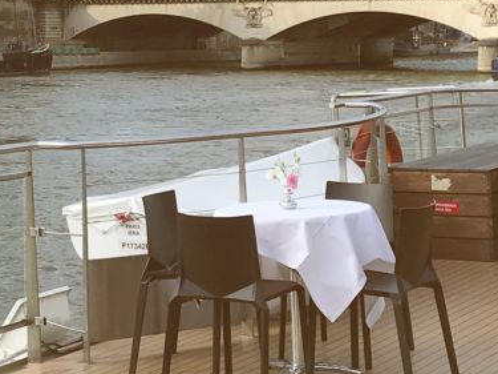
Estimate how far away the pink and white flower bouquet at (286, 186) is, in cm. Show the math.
Edge pixels: (285, 161), (285, 208)
Actual size ≈ 21.5 cm
Apparent size = 208 - 161 = 47 px
Focal length ≈ 1440 px
Depth = focal length · actual size / apparent size = 1440 · 21.5 / 47 = 658.7 cm
